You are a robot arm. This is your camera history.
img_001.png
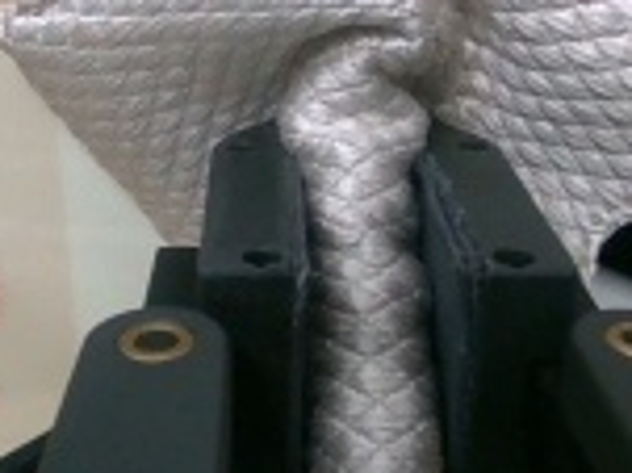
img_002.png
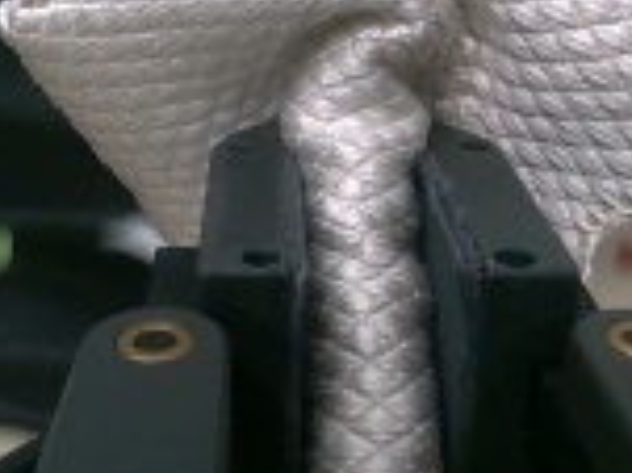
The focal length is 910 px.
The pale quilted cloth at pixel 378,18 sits 0.088 metres from the camera.
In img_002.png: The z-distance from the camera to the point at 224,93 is 0.093 metres.
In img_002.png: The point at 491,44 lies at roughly 0.089 metres from the camera.
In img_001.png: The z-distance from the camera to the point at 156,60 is 0.090 metres.
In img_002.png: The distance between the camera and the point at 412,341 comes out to 0.086 metres.
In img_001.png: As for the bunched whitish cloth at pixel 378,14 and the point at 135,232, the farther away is the point at 135,232.
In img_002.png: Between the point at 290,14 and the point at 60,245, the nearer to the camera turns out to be the point at 290,14.
